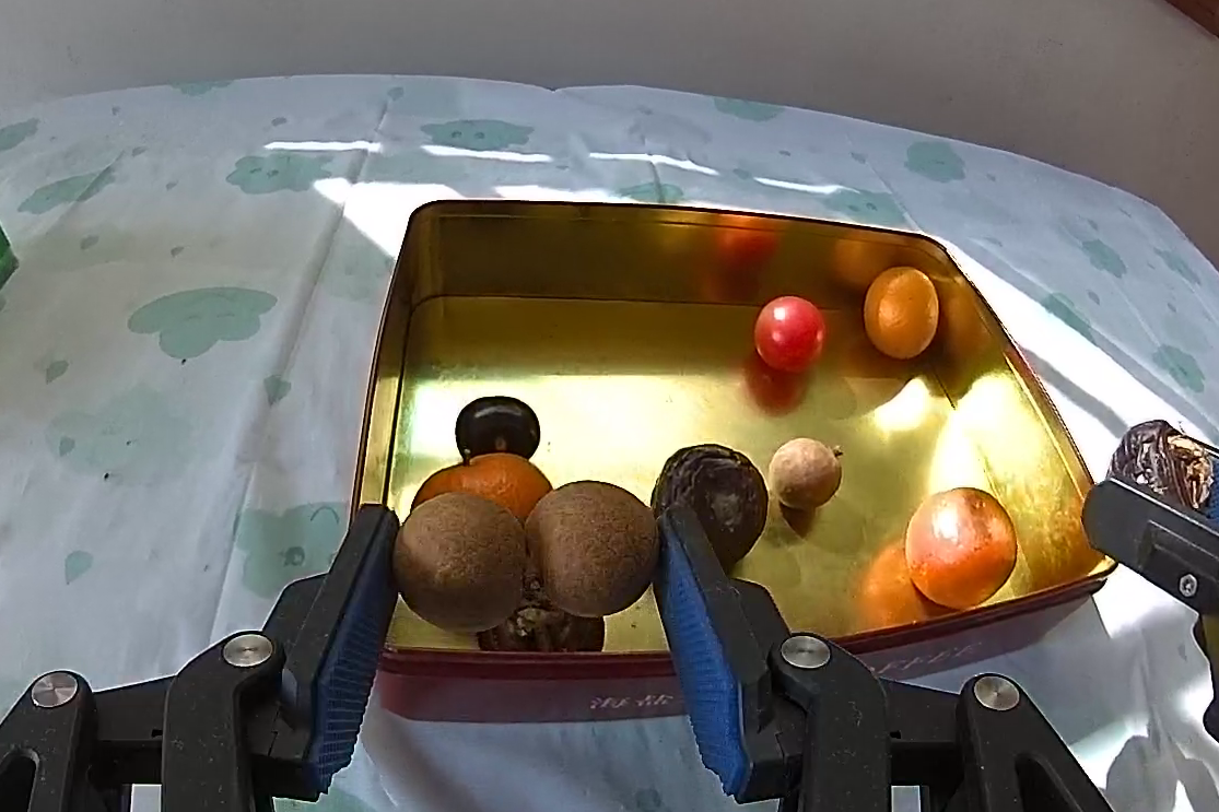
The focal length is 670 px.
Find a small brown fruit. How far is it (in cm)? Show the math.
Pixel: (589, 531)
Opposite edges: (527, 549), (657, 549)
Apparent size = 657 − 527 = 130 px
Physical size ≈ 2.2 cm
Distance = focal length × physical size / apparent size = 670 × 2.2 / 130 = 11.3 cm
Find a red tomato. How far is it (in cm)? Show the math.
Pixel: (790, 329)
Opposite edges: (789, 296), (789, 371)
Apparent size = 371 − 296 = 75 px
Physical size ≈ 3.0 cm
Distance = focal length × physical size / apparent size = 670 × 3.0 / 75 = 26.8 cm
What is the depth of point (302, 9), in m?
0.538
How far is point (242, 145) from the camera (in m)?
0.386
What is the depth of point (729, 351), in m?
0.273
